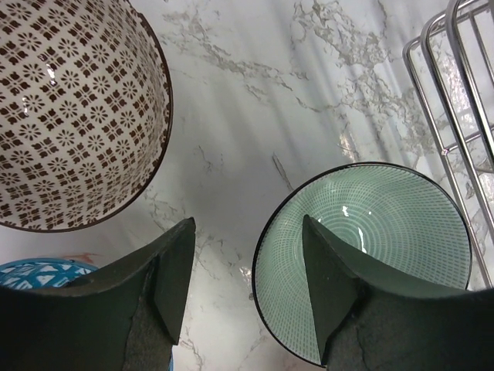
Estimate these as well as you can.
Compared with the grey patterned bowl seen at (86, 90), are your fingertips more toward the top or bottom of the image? bottom
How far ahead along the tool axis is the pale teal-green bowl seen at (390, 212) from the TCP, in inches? 0.9 in
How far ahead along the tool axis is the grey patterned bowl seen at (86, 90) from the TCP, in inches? 2.9 in
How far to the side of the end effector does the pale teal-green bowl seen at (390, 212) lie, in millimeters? right: 85 mm
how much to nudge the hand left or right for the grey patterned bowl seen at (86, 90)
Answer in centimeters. left: 9.4 cm
